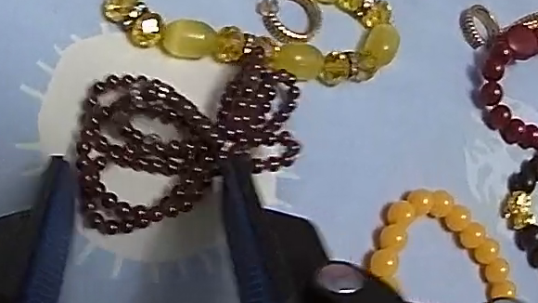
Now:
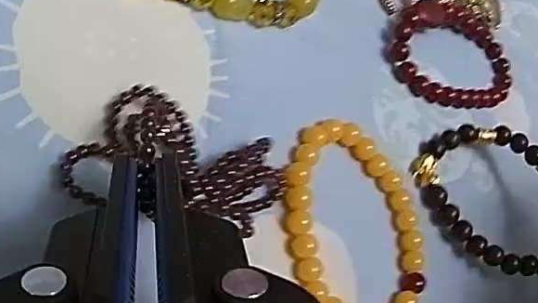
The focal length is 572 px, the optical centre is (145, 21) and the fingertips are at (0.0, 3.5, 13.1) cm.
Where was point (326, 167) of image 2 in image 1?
[415, 247]
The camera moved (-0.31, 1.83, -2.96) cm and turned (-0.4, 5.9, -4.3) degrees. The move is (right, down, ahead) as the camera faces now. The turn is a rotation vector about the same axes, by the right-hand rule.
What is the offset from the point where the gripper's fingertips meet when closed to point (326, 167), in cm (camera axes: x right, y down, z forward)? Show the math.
Same point in image 1: (415, 247)
Lens distortion: too large to triangulate
Depth by eye ≈ 16.9 cm
Right of the camera ≈ 5.7 cm
Down from the camera ≈ 4.6 cm
Offset = (right, down, depth) - fingertips = (5.7, 4.6, 16.9) - (0.0, 3.5, 13.1) = (5.7, 1.1, 3.8) cm
Between the fingers? no
